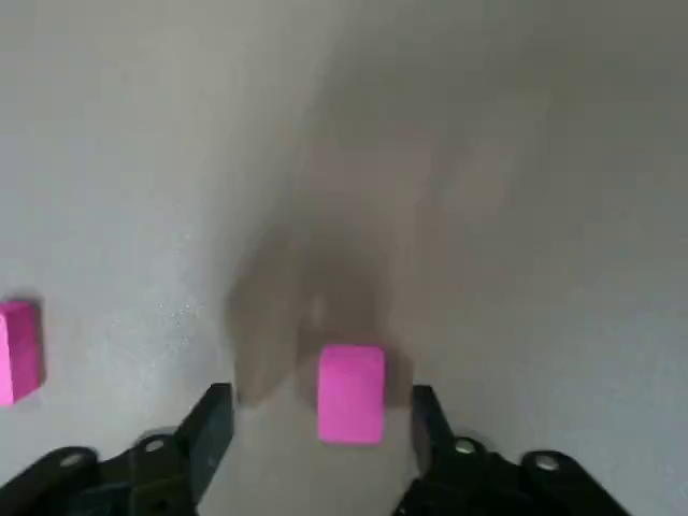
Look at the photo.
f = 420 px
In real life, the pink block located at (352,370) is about 3.4 cm long.
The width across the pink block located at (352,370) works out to 2.2 cm.
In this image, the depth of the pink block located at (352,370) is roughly 14.2 cm.
